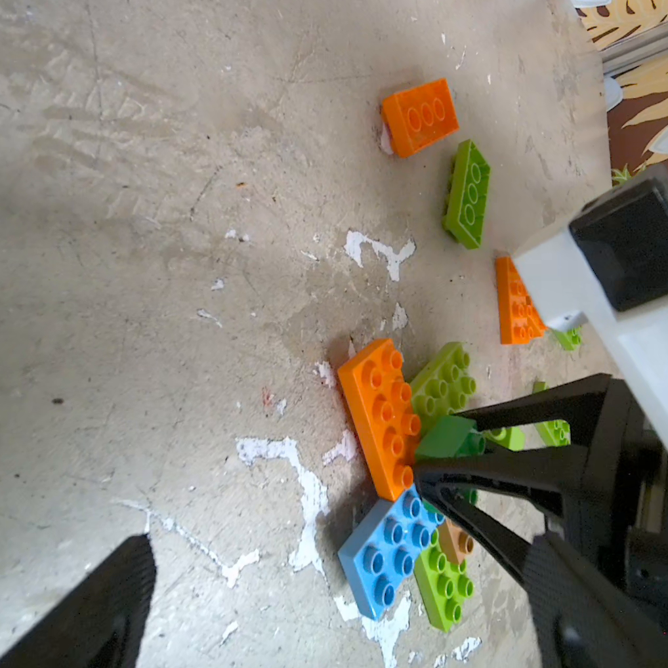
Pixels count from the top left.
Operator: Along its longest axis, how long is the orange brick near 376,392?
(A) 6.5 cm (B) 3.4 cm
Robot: A
